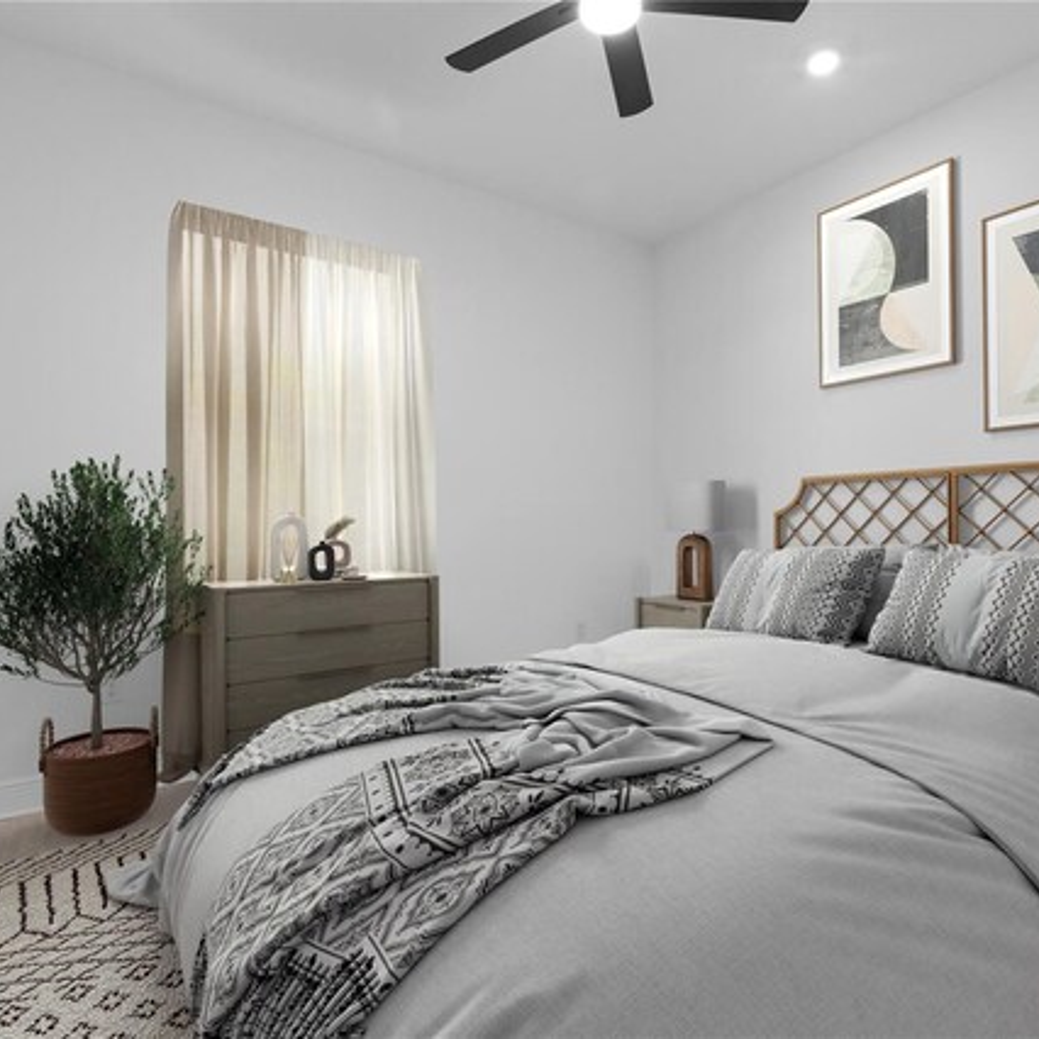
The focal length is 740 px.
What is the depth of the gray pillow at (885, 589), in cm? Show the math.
Edges: (927, 545), (854, 641)
Real span ≈ 43.9 cm
Apparent span = √((927 - 854)² + (641 - 545)²) = 121 px
Distance from the camera = focal length × real span / apparent span = 740 × 43.9 / 121 = 268.5 cm
